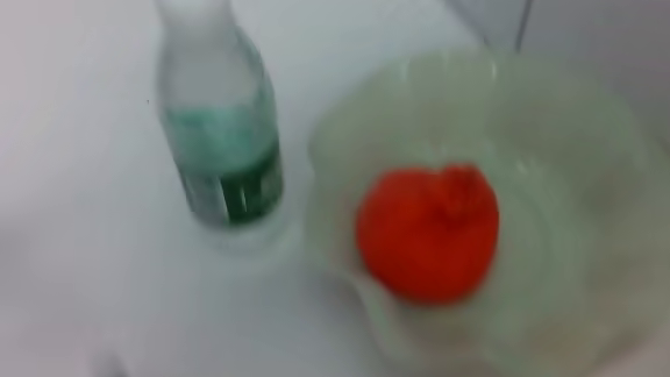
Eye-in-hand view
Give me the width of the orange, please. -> 3.2 inches
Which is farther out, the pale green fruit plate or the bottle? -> The pale green fruit plate
